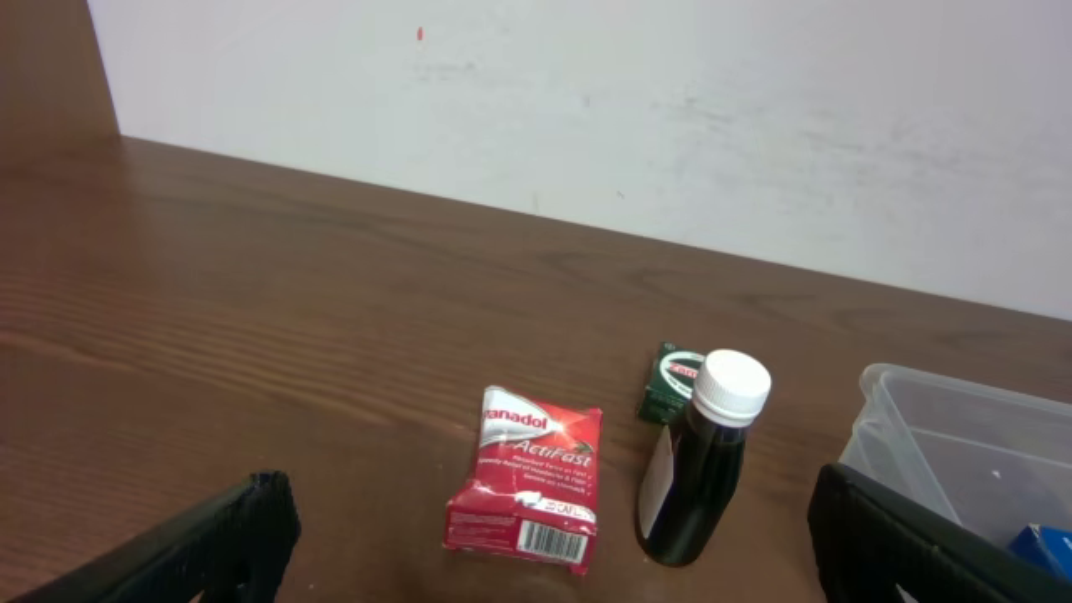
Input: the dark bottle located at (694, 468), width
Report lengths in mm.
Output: Just about 38 mm.
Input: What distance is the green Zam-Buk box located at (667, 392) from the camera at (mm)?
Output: Depth: 352 mm.
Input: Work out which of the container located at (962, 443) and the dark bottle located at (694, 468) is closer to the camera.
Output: That would be the dark bottle.
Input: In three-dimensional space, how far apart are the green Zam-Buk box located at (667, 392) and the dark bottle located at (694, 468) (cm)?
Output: Straight line: 11.4 cm.
